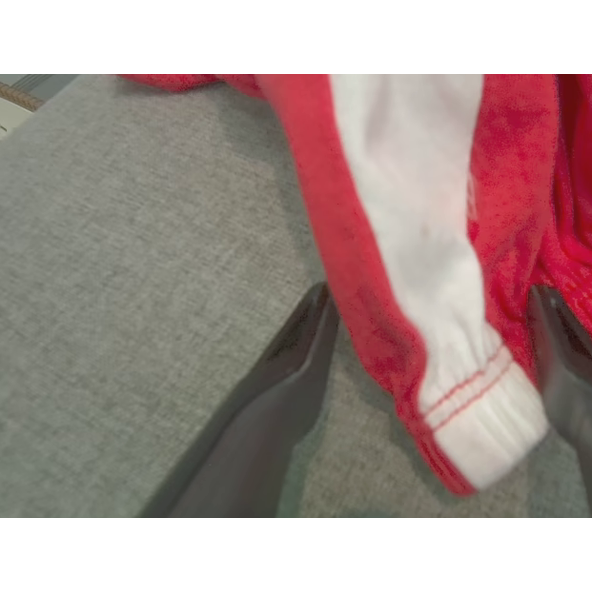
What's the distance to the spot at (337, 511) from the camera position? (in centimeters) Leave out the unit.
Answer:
10
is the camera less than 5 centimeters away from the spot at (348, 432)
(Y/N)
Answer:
N
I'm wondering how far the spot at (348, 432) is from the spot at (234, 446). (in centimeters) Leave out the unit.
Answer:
4
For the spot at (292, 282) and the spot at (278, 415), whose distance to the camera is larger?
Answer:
spot at (292, 282)
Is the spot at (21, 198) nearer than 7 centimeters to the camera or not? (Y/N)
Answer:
N
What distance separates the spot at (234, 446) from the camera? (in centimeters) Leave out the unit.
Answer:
7
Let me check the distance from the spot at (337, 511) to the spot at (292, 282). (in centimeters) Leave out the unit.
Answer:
5
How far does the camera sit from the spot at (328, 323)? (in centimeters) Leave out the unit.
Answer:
9
